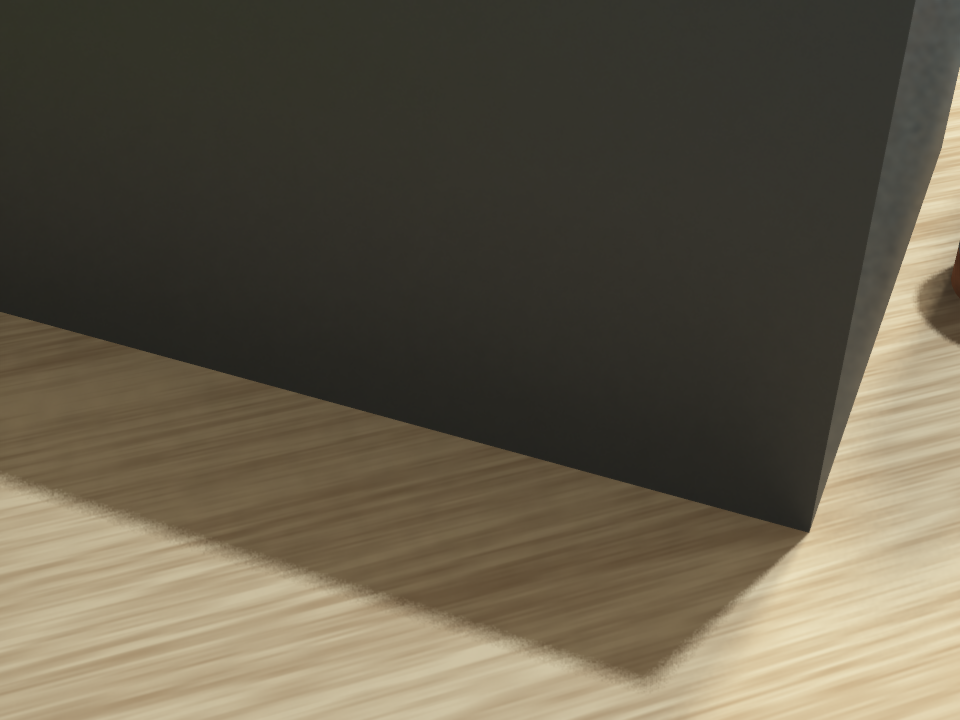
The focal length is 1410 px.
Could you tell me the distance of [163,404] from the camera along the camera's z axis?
1.600 feet

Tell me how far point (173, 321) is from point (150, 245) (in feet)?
0.10

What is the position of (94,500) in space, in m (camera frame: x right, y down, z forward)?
(-0.122, 0.044, 0.445)

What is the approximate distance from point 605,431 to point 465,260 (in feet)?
0.23

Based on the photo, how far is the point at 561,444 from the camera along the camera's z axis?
45.9 cm

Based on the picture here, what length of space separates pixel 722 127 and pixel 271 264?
0.16 m

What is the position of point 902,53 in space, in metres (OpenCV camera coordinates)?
(0.105, -0.076, 0.350)

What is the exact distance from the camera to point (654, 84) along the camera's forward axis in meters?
0.38

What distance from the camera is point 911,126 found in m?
0.44

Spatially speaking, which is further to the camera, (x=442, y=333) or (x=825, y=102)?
(x=442, y=333)

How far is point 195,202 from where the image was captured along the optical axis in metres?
0.47

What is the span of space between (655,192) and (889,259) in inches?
5.24

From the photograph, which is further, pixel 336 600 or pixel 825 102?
pixel 336 600

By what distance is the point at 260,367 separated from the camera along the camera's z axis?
49.5 centimetres

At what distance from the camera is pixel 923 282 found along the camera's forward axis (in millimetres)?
565

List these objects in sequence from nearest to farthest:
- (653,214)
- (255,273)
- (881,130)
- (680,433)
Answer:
1. (881,130)
2. (653,214)
3. (680,433)
4. (255,273)

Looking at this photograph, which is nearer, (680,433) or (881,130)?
(881,130)

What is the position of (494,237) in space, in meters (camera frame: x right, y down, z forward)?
(0.004, -0.037, 0.427)

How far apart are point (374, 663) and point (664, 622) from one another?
0.08 m

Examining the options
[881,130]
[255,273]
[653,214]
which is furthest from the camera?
[255,273]

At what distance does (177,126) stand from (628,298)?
0.512ft

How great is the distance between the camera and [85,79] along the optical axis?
1.503 feet

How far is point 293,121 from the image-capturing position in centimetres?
43.4
